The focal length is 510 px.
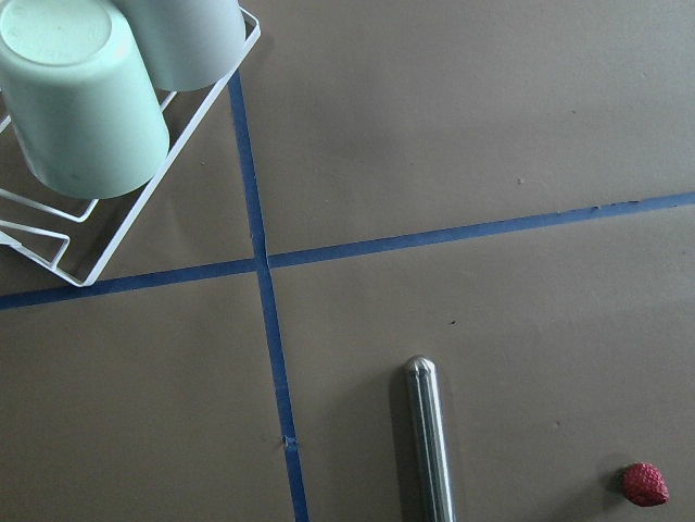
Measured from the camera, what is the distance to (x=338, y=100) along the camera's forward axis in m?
0.377

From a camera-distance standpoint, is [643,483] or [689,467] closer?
[643,483]

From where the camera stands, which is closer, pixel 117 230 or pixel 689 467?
pixel 117 230

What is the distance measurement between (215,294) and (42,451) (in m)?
0.161

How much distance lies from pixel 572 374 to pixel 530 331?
0.159 feet

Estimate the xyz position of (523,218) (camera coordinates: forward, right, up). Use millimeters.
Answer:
(391, 136, 35)

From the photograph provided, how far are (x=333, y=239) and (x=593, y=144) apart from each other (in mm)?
219

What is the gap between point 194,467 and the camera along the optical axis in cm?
36.2

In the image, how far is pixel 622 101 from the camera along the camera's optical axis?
0.400m

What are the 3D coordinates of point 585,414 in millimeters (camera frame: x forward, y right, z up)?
(394, 186, -118)

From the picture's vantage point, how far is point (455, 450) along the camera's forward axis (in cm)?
38.3

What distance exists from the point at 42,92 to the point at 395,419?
0.984 ft

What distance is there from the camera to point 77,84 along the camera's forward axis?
0.701 ft

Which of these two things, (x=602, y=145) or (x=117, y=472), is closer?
(x=117, y=472)

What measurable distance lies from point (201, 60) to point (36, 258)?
7.44 inches

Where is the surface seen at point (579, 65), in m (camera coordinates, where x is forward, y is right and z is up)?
(0.397, 0.182, 0.156)

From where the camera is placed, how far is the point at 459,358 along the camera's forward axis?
0.384 meters

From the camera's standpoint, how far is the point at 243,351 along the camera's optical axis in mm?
367

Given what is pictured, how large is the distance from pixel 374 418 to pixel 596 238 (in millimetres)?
222

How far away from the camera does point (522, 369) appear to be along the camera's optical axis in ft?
1.276

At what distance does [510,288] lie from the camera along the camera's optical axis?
38.9cm
